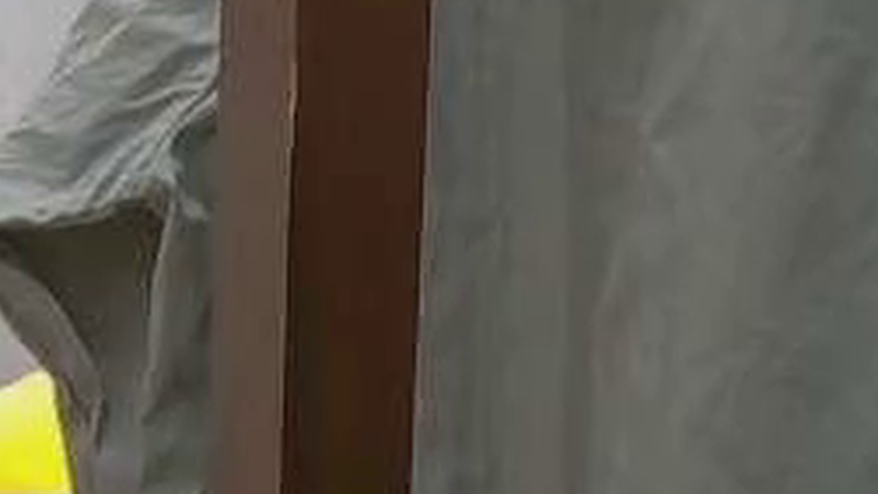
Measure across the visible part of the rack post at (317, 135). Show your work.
Actual size ≈ 4.5 cm
Edges: (225, 132), (424, 140)
Size in pixels = sqrt((424 - 225)^2 + (140 - 132)^2) = 199 px
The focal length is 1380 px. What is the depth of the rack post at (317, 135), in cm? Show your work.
Depth = focal length * actual size / size in pixels = 1380 * 4.5 / 199 = 31.2 cm
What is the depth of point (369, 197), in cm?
31.1
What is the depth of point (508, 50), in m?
0.35
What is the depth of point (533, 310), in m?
0.35
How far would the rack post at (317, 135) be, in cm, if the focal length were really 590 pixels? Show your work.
Depth = focal length * actual size / size in pixels = 590 * 4.5 / 199 = 13.3 cm
